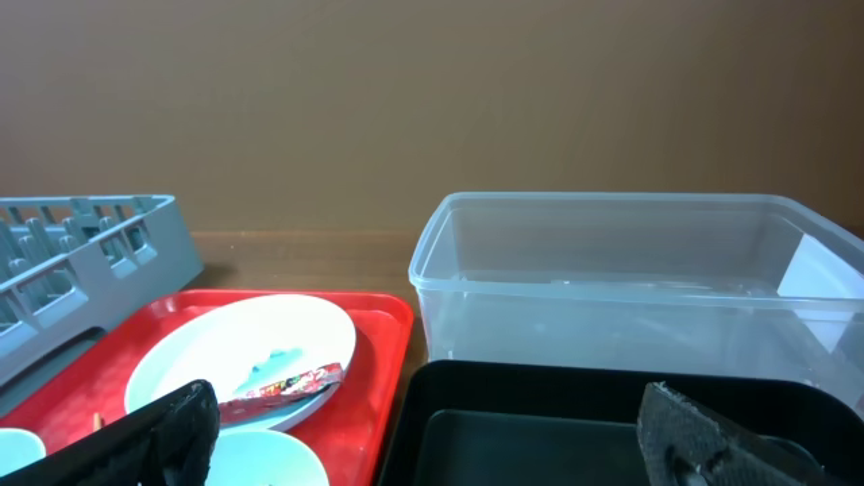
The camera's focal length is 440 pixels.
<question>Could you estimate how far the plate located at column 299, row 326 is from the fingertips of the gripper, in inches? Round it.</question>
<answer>14</answer>
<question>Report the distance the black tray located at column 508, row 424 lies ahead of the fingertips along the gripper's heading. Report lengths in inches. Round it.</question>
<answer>6</answer>
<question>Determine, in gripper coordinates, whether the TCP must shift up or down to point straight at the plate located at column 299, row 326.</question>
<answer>down</answer>
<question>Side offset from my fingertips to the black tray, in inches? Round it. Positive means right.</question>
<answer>2</answer>
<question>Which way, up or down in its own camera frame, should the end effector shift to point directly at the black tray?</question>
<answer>down</answer>
